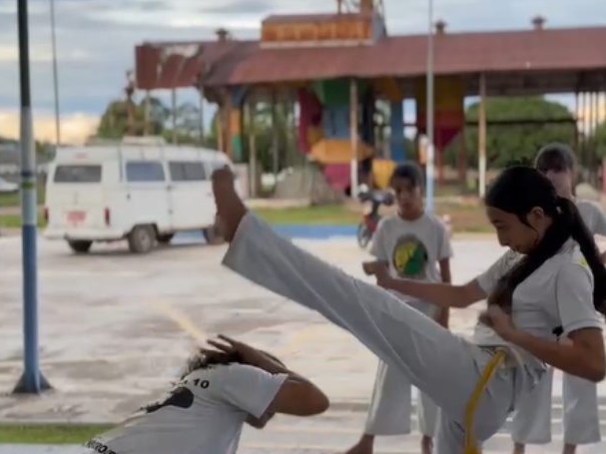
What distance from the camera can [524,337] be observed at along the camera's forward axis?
2.67 metres

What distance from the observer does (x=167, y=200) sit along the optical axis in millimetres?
17587

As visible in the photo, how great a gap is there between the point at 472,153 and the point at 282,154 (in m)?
8.02

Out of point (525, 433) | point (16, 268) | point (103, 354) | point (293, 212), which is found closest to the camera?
point (525, 433)

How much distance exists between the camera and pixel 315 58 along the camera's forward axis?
26432 mm

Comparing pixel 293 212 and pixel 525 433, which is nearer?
pixel 525 433

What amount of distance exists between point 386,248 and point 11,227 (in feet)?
68.5

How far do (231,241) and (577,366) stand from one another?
1.01 metres

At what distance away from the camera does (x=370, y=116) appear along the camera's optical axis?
95.9 ft

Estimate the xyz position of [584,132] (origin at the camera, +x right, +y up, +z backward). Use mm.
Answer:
(8683, 2926, -30168)

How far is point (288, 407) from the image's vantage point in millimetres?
2419

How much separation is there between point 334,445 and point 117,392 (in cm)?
212

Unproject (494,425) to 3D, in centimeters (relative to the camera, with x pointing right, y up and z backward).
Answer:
(55, -57, -280)

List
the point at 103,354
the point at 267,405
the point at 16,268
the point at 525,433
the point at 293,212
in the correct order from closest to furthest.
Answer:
the point at 267,405 → the point at 525,433 → the point at 103,354 → the point at 16,268 → the point at 293,212

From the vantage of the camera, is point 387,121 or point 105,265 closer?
point 105,265

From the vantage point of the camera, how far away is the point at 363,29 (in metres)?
26.8

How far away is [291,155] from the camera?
35414 mm

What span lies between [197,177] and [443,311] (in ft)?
46.1

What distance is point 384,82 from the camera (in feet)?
89.7

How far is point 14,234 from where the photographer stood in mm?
22212

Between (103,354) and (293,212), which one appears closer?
(103,354)

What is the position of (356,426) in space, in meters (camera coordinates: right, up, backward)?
(0.31, -1.14, -5.62)

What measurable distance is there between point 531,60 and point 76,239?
41.2 feet
